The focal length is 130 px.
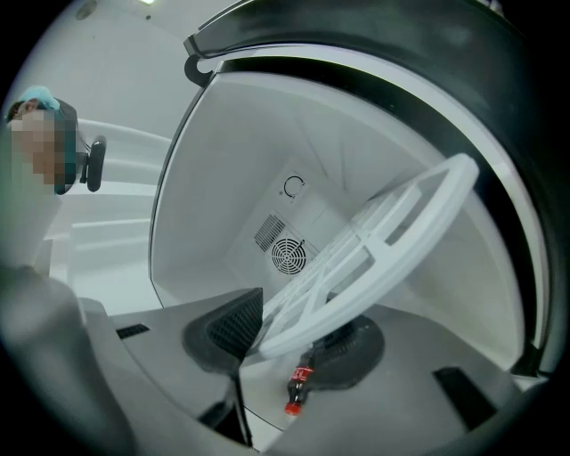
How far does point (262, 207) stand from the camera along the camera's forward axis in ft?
1.020

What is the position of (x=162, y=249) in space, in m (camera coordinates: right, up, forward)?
(-0.223, -0.047, 0.189)

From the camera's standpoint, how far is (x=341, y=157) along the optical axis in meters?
0.102

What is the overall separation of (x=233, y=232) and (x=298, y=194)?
183 millimetres

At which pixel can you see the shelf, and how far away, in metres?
(382, 232), 0.069 metres

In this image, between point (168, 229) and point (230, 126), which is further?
point (168, 229)

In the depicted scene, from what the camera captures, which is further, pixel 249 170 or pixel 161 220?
pixel 249 170

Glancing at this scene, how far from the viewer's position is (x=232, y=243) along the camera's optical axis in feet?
1.144

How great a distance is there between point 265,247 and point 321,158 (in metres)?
0.233

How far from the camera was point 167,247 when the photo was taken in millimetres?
196

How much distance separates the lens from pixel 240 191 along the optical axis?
247 mm

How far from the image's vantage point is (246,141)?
178 millimetres

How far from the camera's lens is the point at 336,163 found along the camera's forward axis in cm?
12.7

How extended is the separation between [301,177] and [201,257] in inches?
11.71

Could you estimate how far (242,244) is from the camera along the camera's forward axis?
344 millimetres

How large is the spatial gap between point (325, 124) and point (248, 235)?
11.97 inches

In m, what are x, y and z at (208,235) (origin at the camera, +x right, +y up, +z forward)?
(-0.165, -0.025, 0.262)

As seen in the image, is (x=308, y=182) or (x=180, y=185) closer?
(x=180, y=185)

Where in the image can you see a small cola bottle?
[298,392]
